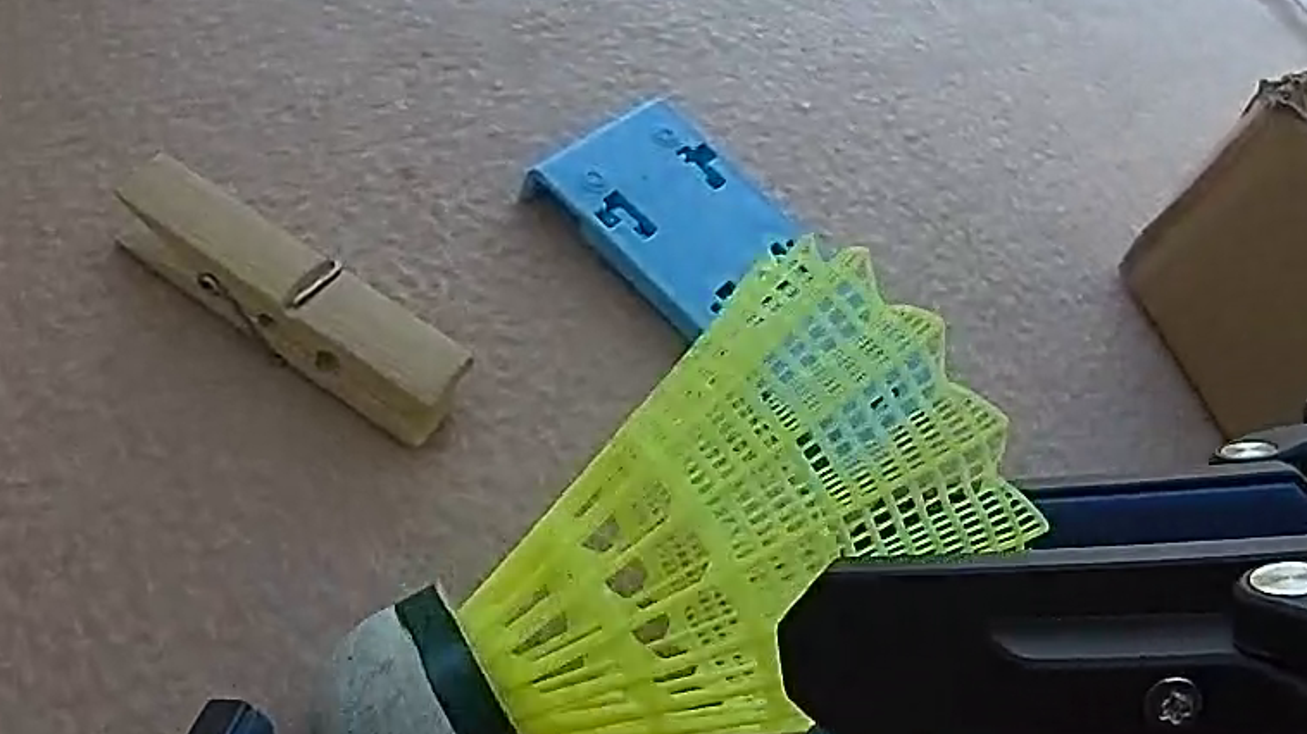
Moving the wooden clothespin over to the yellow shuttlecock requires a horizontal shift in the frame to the right.
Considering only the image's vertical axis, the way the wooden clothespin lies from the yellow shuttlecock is up.
